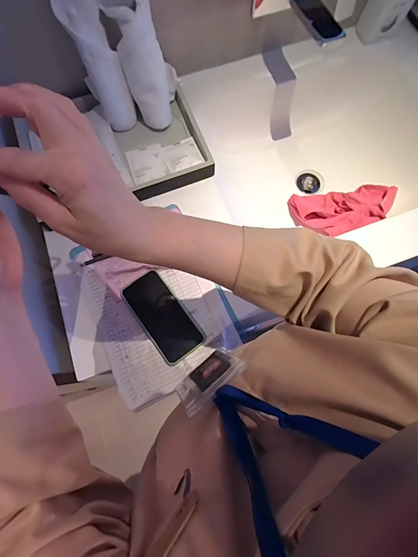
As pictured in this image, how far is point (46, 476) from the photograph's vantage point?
0.792 ft

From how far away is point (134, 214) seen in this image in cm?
23.4

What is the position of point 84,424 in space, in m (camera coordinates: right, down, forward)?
(-0.497, 0.585, 1.201)

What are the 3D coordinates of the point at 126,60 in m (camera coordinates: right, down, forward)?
(-0.144, -0.381, 0.524)

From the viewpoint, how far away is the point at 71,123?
0.207 meters

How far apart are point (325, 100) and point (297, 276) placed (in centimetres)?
86.9

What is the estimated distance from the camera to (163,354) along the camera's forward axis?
1.662ft

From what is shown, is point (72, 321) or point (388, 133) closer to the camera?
point (72, 321)

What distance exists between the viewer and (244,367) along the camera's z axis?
315mm

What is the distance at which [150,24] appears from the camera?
495mm

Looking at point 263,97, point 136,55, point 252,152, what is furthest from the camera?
point 252,152

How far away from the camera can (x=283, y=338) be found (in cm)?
32.7

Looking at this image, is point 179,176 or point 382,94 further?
point 382,94

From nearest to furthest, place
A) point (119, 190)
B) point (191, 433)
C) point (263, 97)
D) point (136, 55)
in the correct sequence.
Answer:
1. point (119, 190)
2. point (191, 433)
3. point (136, 55)
4. point (263, 97)

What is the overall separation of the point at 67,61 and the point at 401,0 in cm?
68.4

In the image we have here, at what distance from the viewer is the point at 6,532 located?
227 millimetres

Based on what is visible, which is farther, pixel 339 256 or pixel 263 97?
pixel 263 97

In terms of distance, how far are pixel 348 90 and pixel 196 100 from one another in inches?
16.41

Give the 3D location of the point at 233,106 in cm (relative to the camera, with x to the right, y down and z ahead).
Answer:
(6.2, -43.9, 76.7)

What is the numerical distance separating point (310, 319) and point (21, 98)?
0.287 m

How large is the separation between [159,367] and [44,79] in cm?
58.4

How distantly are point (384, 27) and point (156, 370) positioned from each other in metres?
0.863

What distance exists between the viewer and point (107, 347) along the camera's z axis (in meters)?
0.514
